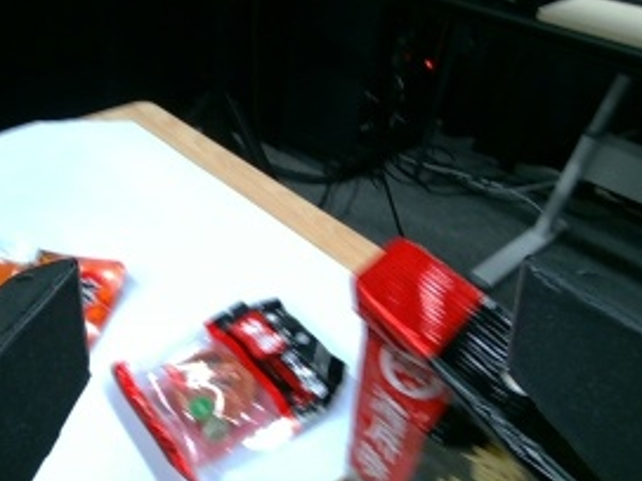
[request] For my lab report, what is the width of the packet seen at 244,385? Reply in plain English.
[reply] It measures about 14.8 cm.
